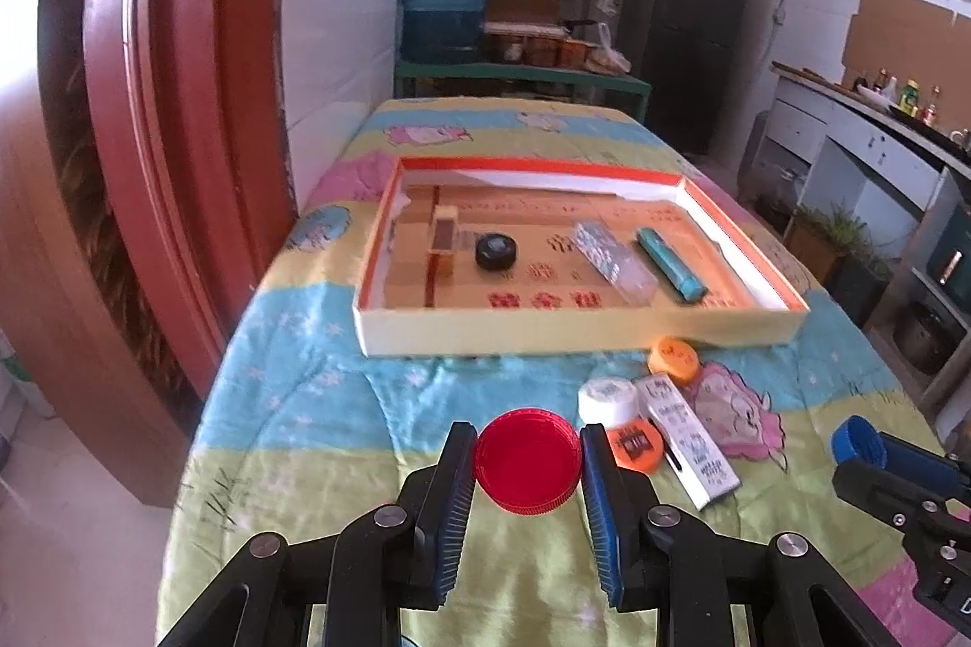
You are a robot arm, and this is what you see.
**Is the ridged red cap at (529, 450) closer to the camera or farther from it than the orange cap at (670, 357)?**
closer

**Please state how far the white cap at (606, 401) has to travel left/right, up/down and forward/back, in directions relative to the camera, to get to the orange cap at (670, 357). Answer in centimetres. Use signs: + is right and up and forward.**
+4.5, +1.8, +3.6

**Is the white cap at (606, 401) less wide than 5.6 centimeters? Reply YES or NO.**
YES

